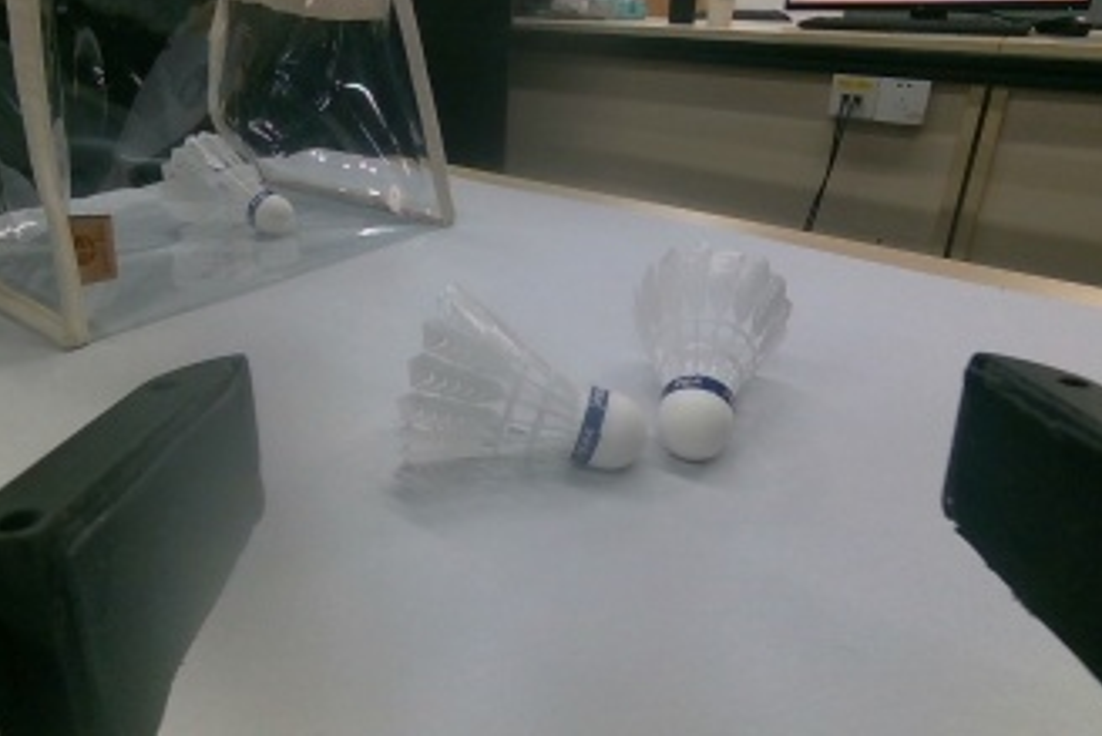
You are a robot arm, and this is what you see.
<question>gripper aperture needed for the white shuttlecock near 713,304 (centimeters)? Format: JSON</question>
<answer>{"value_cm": 5.1}</answer>
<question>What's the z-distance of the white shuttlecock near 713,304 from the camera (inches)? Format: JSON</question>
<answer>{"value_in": 10.6}</answer>
